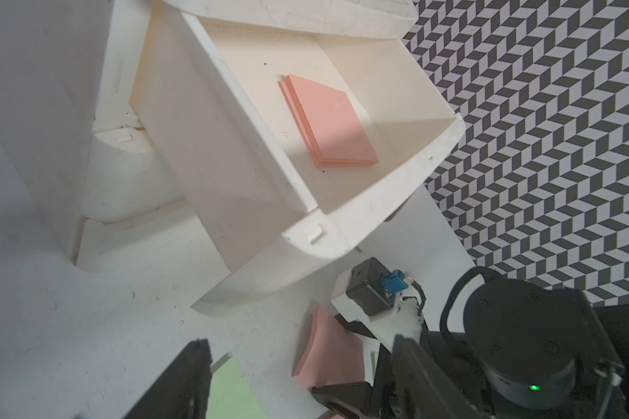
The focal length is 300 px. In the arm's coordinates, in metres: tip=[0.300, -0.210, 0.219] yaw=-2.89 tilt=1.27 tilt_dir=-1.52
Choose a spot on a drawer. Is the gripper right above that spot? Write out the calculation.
Drawer: at (285, 215)
Going straight down, the gripper lands at: (141, 416)
Gap right in the picture: about -0.010 m, ignoring height (the point only appears right of the landing spot because of the viewpoint)
Gap up in the picture: about 0.036 m
Picture right, in the arm's axes = (cos(yaw), sin(yaw)) = (cos(-2.89), sin(-2.89)) = (-0.969, -0.249)
Picture up, in the arm's axes = (-sin(yaw), cos(yaw)) = (0.249, -0.969)
Move = gap right * picture right + gap up * picture up = -0.010 * (-0.969, -0.249) + 0.036 * (0.249, -0.969) = (0.019, -0.032) m
Target = tip + move = (0.300, -0.210) + (0.019, -0.032) = (0.319, -0.242) m
Distance to move = sqrt(0.019^2 + (-0.032)^2) = 0.037 m
Lined up (within 0.02 m)? 0.037 >= 0.02, so no
